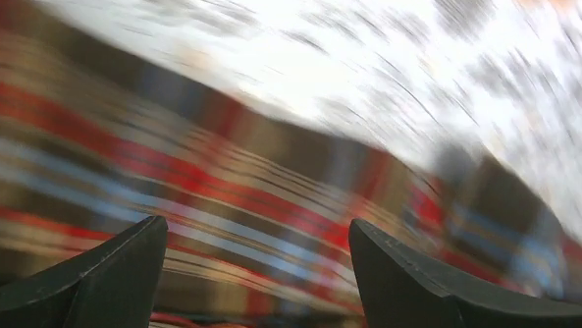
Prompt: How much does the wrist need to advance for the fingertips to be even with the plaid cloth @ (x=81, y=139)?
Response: 63 mm.

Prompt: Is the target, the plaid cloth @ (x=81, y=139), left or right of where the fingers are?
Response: Left.

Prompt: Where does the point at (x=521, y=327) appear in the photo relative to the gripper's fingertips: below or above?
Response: Below.

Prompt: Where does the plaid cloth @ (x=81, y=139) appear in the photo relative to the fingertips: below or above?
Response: Above.

